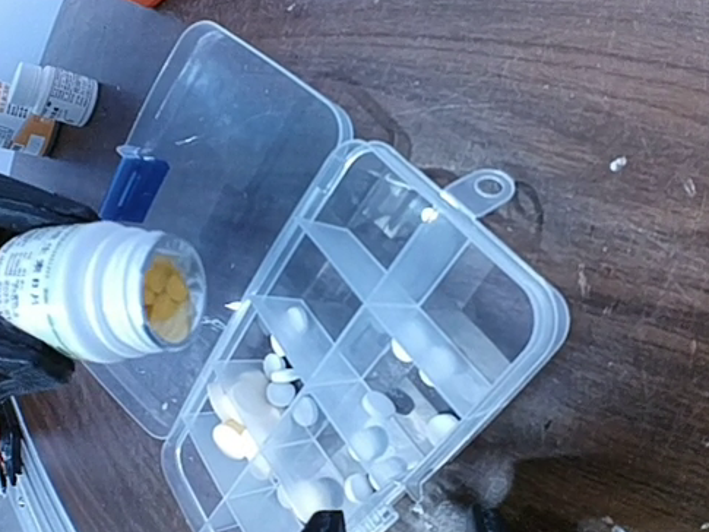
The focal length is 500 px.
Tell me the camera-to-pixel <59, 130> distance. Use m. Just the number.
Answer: 0.355
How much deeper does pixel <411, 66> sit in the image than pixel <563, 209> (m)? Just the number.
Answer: 0.030
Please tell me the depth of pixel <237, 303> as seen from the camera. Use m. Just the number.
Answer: 0.161
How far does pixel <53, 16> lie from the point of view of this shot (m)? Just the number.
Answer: 0.525
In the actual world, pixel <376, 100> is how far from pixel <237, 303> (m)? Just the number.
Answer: 0.078
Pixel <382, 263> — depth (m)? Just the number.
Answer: 0.115
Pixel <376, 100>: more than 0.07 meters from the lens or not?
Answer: yes
